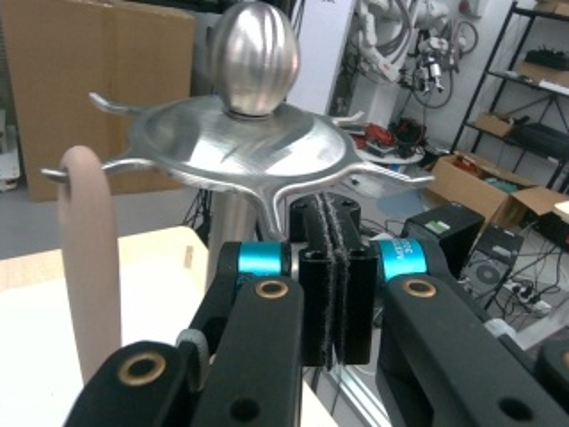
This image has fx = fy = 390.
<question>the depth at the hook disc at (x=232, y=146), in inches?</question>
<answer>4.9 in</answer>
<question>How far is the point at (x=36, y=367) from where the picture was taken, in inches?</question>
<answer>17.9 in</answer>
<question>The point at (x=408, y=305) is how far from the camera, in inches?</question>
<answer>2.6 in</answer>
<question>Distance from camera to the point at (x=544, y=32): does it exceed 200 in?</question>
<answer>no</answer>
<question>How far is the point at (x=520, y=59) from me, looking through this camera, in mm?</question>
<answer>2578 mm</answer>
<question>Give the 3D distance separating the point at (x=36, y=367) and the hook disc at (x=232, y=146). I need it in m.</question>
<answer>0.477 m</answer>
